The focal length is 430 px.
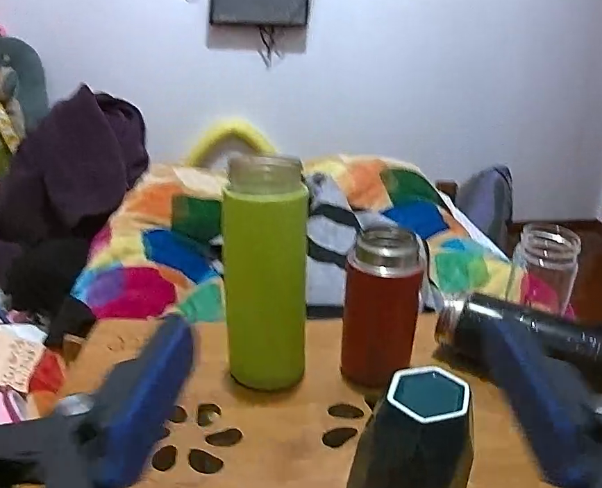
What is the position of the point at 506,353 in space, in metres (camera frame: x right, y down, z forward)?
(0.051, 0.029, 0.096)

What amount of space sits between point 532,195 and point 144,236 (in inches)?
82.31

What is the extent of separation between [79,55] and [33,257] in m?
1.292

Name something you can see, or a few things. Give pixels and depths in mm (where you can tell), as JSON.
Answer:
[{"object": "red flask", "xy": [382, 305], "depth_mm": 316}, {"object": "black flask", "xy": [551, 343]}, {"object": "colourful quilt", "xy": [176, 242], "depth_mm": 811}, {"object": "clear glass jar", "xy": [548, 267]}, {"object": "dark teal hexagonal cup", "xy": [412, 450], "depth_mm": 193}, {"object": "tall green bottle", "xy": [266, 270], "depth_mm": 304}]

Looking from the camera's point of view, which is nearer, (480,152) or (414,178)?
(414,178)

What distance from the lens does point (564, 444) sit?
0.066 metres

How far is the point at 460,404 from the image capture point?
0.200 meters

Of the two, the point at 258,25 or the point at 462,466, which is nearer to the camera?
the point at 462,466

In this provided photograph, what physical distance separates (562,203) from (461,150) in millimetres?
818

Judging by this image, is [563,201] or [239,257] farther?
[563,201]

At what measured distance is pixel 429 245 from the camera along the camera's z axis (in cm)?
85.1

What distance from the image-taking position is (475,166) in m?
2.007

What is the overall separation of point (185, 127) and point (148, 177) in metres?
0.881

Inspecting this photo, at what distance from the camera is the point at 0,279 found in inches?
30.16

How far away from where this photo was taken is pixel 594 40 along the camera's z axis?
1.752 meters

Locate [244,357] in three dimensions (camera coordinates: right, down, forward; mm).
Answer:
(-46, 91, 331)

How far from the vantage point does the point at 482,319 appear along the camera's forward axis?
34.3cm

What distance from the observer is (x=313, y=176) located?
792mm
